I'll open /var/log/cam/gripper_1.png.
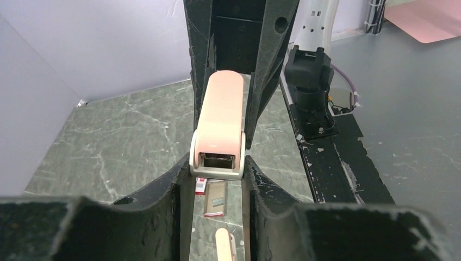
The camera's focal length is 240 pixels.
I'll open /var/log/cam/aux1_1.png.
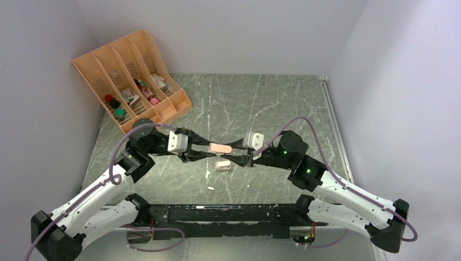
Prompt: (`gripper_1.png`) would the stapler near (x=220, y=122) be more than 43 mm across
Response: no

